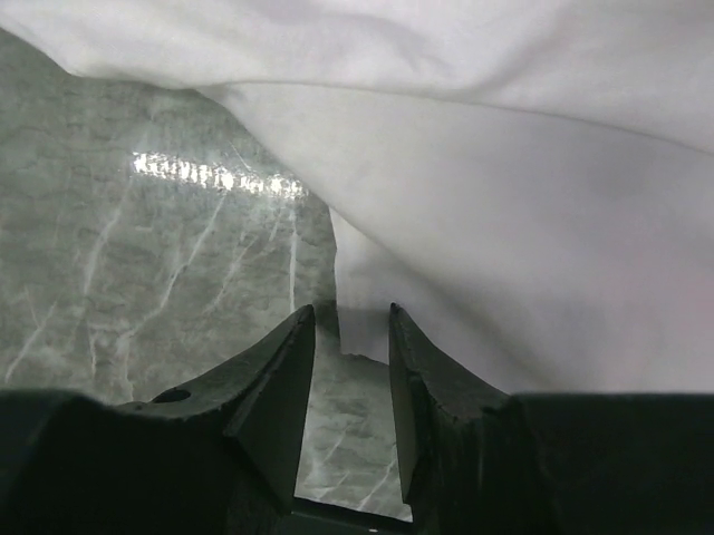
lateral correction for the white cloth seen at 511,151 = Right by 47 mm
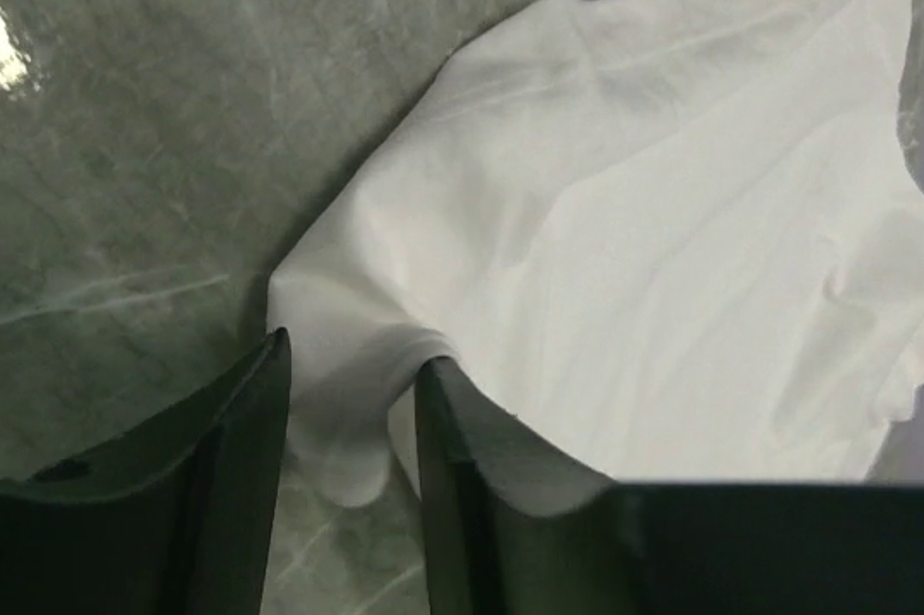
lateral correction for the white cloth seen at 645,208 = Right by 111 mm
